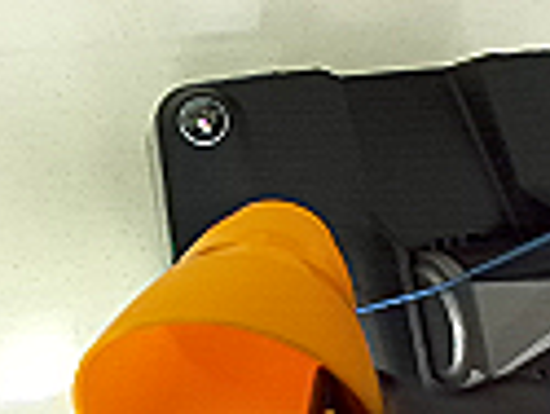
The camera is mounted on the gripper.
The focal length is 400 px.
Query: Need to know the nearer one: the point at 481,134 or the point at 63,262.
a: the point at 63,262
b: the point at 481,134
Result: b
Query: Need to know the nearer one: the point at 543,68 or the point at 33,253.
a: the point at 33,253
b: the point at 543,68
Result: b
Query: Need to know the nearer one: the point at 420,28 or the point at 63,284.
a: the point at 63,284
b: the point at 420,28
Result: a
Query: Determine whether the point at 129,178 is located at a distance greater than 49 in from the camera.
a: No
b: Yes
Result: a
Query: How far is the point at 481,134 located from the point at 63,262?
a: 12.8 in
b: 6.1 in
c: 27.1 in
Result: c
